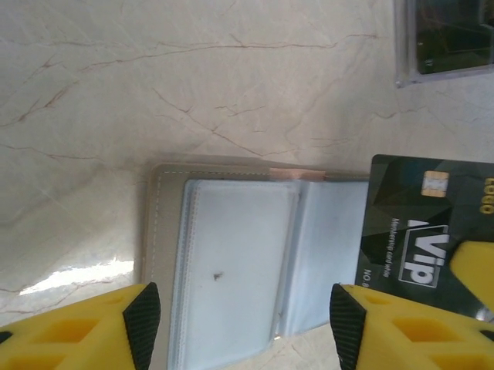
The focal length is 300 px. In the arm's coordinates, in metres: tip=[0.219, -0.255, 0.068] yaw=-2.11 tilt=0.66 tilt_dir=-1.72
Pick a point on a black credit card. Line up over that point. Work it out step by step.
Black credit card: pixel (429, 206)
Going straight down, the gripper lands at: (180, 249)
Error right in the picture ≈ 0.093 m
Error up in the picture ≈ 0.016 m
Picture right, in the arm's axes = (cos(yaw), sin(yaw)) = (cos(-2.11), sin(-2.11)) = (-0.513, -0.858)
Picture up, in the arm's axes = (-sin(yaw), cos(yaw)) = (0.858, -0.513)
Move = error right * picture right + error up * picture up = 0.093 * (-0.513, -0.858) + 0.016 * (0.858, -0.513) = (-0.034, -0.088) m
New position = tip + move = (0.219, -0.255) + (-0.034, -0.088) = (0.185, -0.343) m
Length of the move = sqrt((-0.034)^2 + (-0.088)^2) = 0.094 m
Lined up to begin with (within 0.02 m)? 0.094 >= 0.02, so no
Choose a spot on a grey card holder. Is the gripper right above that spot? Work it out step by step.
Grey card holder: pixel (249, 246)
Going straight down, the gripper lands at: (180, 249)
Error right in the picture ≈ 0.035 m
Error up in the picture ≈ -0.006 m
Picture right, in the arm's axes = (cos(yaw), sin(yaw)) = (cos(-2.11), sin(-2.11)) = (-0.513, -0.858)
Picture up, in the arm's axes = (-sin(yaw), cos(yaw)) = (0.858, -0.513)
Move = error right * picture right + error up * picture up = 0.035 * (-0.513, -0.858) + (-0.006) * (0.858, -0.513) = (-0.023, -0.027) m
New position = tip + move = (0.219, -0.255) + (-0.023, -0.027) = (0.196, -0.282) m
Length of the move = sqrt((-0.023)^2 + (-0.027)^2) = 0.035 m
Lined up (within 0.02 m)? 0.035 >= 0.02, so no
